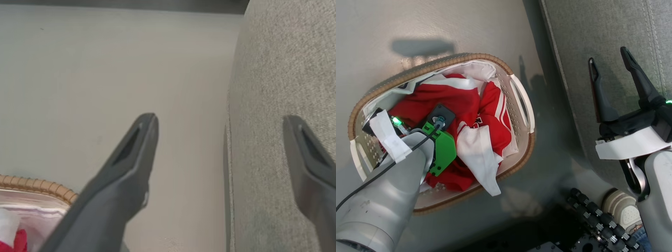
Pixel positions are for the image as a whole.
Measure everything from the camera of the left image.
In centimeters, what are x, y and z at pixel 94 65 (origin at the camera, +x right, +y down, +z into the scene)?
(-12.3, -10.2, 54.3)

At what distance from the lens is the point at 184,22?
592 millimetres

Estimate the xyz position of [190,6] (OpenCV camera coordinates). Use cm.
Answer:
(4.6, -24.2, 61.6)

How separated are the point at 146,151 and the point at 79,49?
0.515m

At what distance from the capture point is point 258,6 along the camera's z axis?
0.232 meters

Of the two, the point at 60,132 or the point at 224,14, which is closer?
the point at 60,132

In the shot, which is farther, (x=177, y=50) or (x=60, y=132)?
(x=177, y=50)

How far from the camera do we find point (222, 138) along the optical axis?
18.05 inches

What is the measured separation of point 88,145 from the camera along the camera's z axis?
466mm

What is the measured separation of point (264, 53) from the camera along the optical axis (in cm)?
20.0

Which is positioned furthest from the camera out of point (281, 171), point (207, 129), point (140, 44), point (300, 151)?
point (140, 44)

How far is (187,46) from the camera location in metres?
0.559

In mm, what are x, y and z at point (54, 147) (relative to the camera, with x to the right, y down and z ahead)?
(-158, 29, 469)

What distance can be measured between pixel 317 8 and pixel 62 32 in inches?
20.57

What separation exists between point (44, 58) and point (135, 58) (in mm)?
156

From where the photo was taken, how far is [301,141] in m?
0.091

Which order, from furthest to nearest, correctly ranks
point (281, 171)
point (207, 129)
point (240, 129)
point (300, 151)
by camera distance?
point (207, 129), point (240, 129), point (281, 171), point (300, 151)

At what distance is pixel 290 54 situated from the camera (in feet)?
0.551

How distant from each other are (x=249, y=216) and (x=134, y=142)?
0.424ft

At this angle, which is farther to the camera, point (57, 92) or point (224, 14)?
point (224, 14)

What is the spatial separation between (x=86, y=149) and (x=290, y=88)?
13.99 inches

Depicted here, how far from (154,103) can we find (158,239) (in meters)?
0.202

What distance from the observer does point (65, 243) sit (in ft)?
0.220
